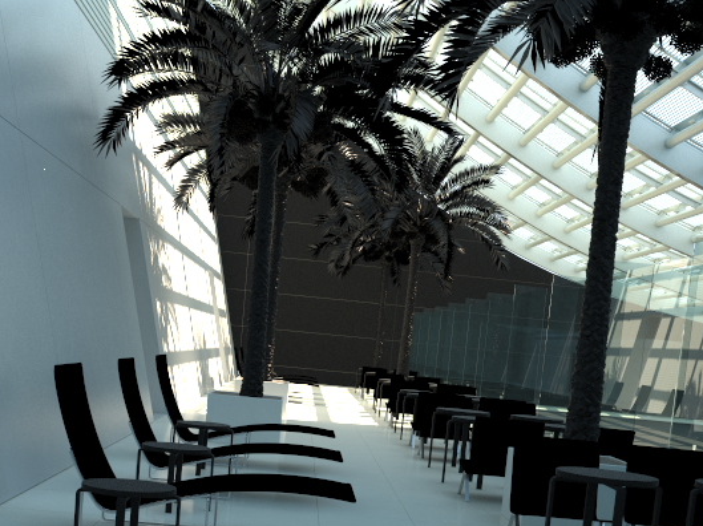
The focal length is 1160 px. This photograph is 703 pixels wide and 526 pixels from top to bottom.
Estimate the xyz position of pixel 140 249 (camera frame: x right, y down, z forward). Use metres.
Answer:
(-3.54, -0.20, 19.94)

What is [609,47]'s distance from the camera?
10.7 m

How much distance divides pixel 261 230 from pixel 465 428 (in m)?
4.05

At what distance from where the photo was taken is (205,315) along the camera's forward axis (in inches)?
1201

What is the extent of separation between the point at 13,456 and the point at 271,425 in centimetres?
441

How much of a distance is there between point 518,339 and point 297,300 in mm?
22747

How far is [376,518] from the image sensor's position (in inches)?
385

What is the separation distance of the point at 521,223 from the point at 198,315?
12607 mm

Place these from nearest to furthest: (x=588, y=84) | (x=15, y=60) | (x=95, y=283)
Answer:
(x=15, y=60)
(x=95, y=283)
(x=588, y=84)

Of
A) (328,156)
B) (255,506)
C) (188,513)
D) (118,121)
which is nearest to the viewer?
(188,513)

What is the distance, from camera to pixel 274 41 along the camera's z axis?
623 inches

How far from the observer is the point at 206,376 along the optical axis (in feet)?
92.6

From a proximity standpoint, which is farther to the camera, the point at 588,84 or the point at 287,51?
the point at 588,84

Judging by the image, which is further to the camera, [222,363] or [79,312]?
[222,363]

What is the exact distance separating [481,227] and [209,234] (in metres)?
10.2

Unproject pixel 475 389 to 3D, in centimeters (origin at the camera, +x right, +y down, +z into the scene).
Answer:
(237, 241, 2221)

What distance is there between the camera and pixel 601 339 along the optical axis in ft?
34.3

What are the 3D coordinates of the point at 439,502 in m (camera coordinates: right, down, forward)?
(0.87, 2.34, 11.25)

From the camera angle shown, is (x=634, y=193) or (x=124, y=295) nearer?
(x=124, y=295)

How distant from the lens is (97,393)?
44.3 ft

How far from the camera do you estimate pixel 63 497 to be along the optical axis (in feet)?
30.8

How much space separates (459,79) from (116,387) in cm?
720

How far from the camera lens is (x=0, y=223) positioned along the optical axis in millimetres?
10328
